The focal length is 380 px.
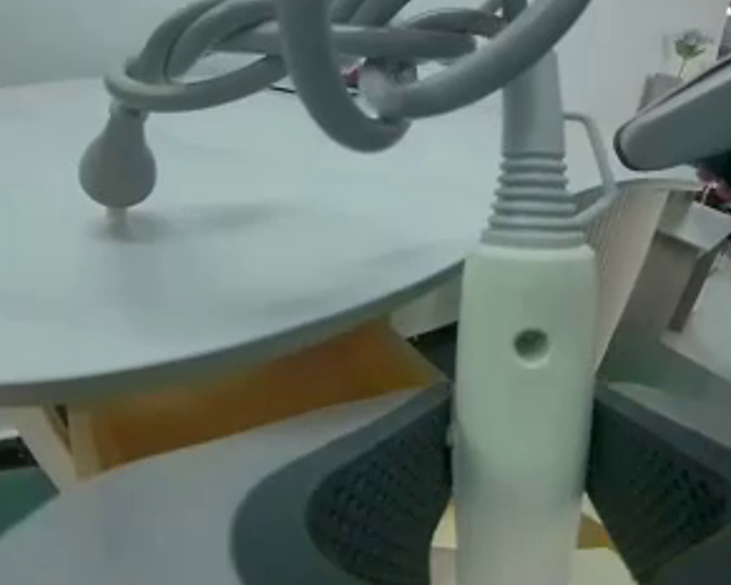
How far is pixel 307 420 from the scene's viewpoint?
8.6 cm

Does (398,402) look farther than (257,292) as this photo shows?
No

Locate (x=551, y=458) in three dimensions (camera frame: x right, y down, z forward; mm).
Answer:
(38, 39, 78)

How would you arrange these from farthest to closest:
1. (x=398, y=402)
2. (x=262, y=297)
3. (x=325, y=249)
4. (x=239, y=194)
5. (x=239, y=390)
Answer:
1. (x=239, y=390)
2. (x=239, y=194)
3. (x=325, y=249)
4. (x=262, y=297)
5. (x=398, y=402)

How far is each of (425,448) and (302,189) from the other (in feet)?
0.481

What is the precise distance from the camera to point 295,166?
0.228 metres

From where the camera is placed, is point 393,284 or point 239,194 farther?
point 239,194

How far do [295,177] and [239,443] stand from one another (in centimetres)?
16.3

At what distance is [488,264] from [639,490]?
60 mm

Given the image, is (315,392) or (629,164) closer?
(629,164)

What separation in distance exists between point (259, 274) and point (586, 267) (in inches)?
3.83

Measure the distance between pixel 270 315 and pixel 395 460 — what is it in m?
0.052

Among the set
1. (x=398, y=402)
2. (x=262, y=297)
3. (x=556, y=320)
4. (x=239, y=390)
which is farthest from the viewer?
(x=239, y=390)

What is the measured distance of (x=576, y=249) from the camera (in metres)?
0.072

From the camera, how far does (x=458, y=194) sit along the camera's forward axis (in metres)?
0.217

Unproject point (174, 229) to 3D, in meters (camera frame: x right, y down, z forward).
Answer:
(-0.073, -0.021, 0.147)

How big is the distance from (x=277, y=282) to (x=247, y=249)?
0.079ft

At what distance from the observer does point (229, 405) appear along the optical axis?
328 mm

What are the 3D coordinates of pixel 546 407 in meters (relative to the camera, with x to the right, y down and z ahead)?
(0.037, 0.027, 0.076)

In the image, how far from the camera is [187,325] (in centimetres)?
10.4

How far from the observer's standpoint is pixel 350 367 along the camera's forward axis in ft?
1.131

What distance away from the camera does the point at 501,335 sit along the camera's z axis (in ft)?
0.255

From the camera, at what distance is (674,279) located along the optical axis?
1145mm
